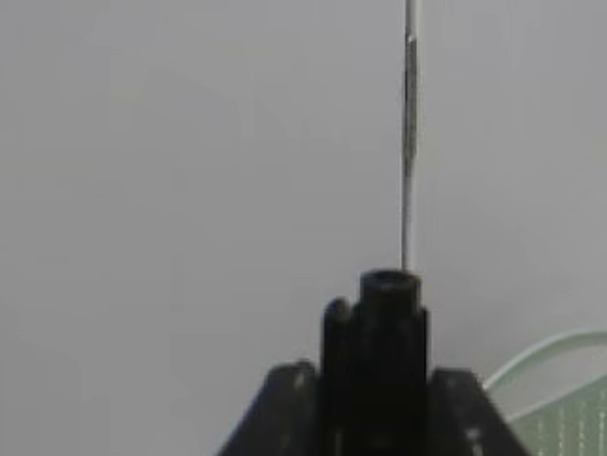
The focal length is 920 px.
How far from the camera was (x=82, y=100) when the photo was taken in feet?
0.79

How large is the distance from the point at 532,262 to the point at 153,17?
20.6cm

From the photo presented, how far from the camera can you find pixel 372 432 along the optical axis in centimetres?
11.3

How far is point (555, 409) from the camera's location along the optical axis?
349 millimetres

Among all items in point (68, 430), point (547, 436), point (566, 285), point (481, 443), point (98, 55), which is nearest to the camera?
point (481, 443)

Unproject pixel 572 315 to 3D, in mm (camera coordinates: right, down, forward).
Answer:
(121, 40, 416)

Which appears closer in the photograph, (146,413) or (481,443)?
(481,443)

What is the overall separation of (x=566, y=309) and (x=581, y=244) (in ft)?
0.11

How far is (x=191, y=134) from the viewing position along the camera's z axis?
0.864 ft

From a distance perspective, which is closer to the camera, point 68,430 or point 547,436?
point 68,430

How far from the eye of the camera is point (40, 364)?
0.26m

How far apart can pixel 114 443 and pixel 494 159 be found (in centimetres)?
16.7

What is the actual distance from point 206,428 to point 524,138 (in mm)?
159

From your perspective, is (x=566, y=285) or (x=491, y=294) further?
(x=566, y=285)

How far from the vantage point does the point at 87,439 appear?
0.28 m

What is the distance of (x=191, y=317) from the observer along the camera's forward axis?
288mm

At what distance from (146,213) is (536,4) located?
16.1cm

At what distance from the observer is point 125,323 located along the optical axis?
27.4 cm

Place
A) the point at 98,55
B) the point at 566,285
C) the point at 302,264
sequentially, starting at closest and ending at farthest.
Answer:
the point at 98,55 → the point at 302,264 → the point at 566,285

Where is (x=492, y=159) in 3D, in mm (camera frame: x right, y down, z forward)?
(71, -26, 343)

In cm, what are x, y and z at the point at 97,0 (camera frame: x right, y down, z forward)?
(-5.2, -5.7, 23.3)

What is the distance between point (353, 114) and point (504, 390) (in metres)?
0.12

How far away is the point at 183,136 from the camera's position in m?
0.26
